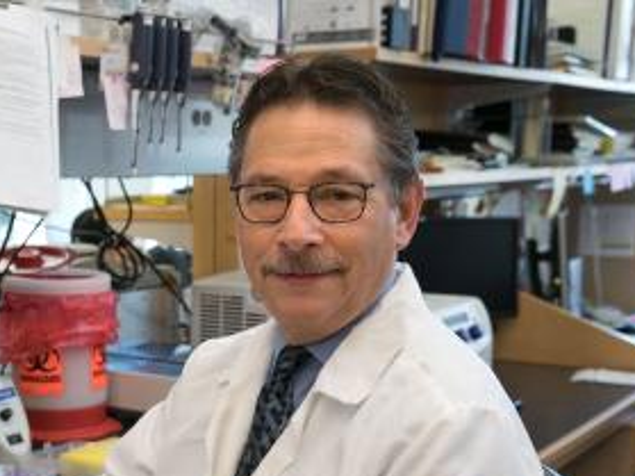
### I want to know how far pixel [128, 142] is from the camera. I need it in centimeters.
approximately 261.1 cm

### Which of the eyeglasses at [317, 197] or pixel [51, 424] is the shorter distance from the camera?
the eyeglasses at [317, 197]

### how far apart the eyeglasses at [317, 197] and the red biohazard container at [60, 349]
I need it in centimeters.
approximately 70.4 cm

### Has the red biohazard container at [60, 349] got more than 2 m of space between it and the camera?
yes

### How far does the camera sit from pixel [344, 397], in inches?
approximately 69.2 in

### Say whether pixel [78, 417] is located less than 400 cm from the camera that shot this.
yes

